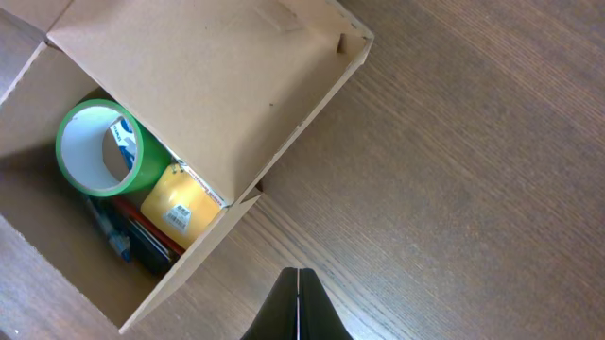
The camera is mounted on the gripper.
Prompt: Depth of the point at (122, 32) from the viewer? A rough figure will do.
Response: Looks like 22 cm.

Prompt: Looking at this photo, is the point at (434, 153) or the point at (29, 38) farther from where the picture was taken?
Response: The point at (29, 38), it's more distant.

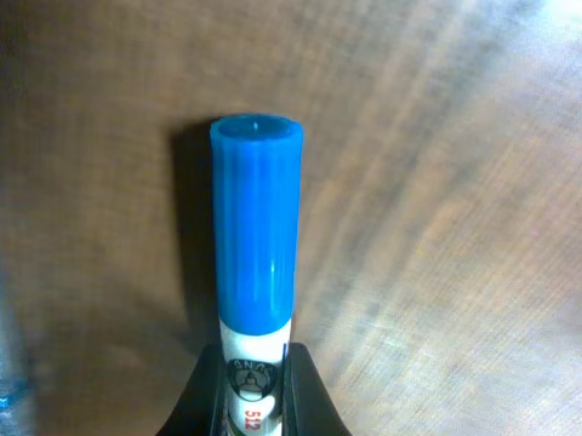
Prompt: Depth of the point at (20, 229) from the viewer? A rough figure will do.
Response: Looks like 7 cm.

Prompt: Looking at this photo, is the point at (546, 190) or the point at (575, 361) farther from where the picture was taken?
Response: The point at (575, 361), it's more distant.

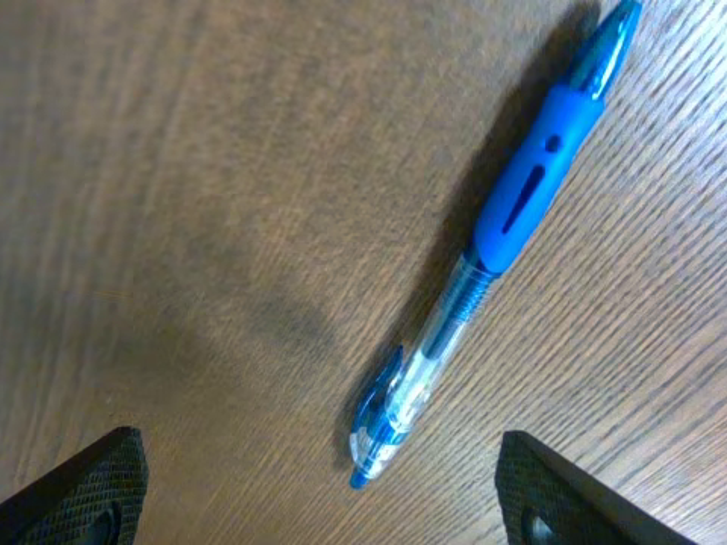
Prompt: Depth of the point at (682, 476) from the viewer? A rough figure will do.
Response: Looks like 17 cm.

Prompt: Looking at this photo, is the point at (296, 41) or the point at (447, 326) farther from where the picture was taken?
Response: The point at (447, 326), it's more distant.

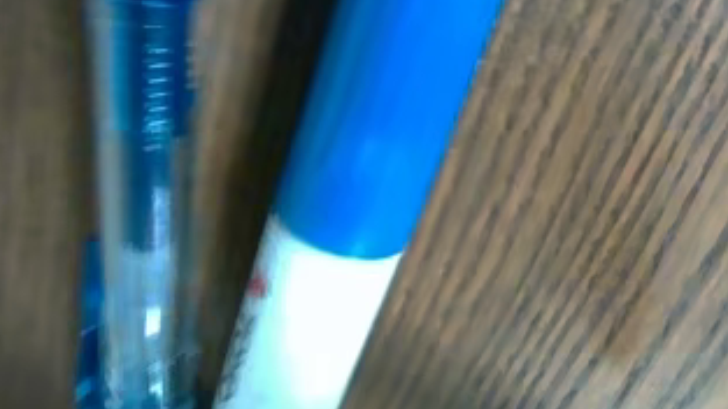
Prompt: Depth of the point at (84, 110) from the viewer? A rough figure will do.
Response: Looks like 9 cm.

